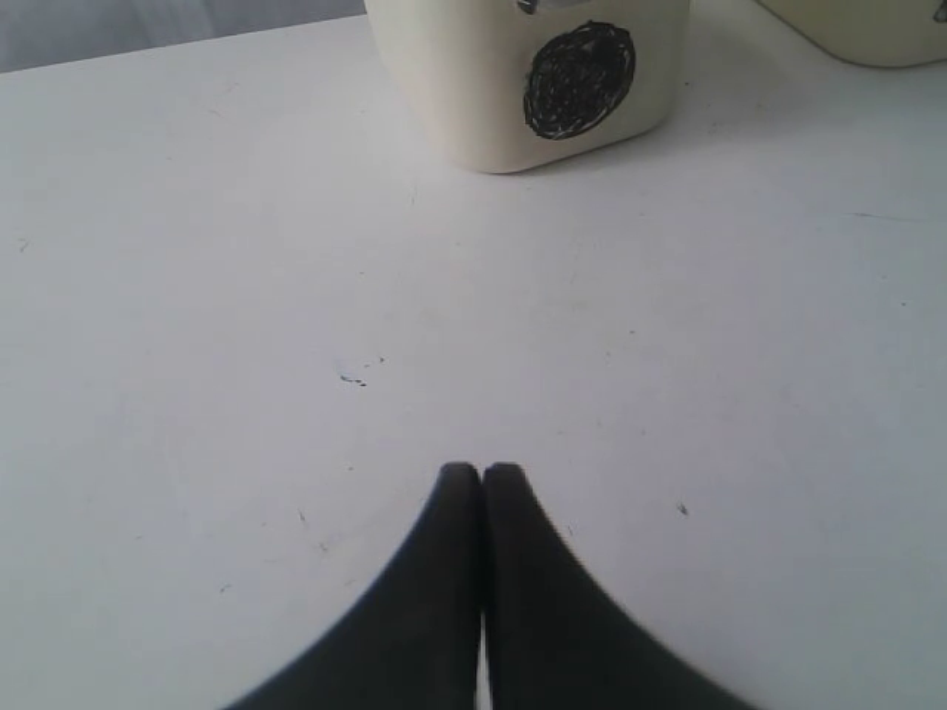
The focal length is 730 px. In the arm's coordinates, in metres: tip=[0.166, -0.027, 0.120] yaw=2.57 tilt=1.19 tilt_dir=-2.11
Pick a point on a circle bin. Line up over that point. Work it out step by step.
Circle bin: at (577, 76)
Spot straight below the gripper: below the picture
Gap right in the picture ≈ 0.049 m
Gap up in the picture ≈ 0.301 m
Picture right, in the arm's axes = (cos(yaw), sin(yaw)) = (cos(2.57), sin(2.57)) = (-0.841, 0.541)
Picture up, in the arm's axes = (-sin(yaw), cos(yaw)) = (-0.541, -0.841)
Move = gap right × picture right + gap up × picture up = 0.049 × (-0.841, 0.541) + 0.301 × (-0.541, -0.841) = (-0.204, -0.227) m
New position = tip + move = (0.166, -0.027) + (-0.204, -0.227) = (-0.038, -0.254) m
Length of the move = √((-0.204)² + (-0.227)²) = 0.305 m
Already lined up (within 0.02 m)? 0.305 ≥ 0.02, so no
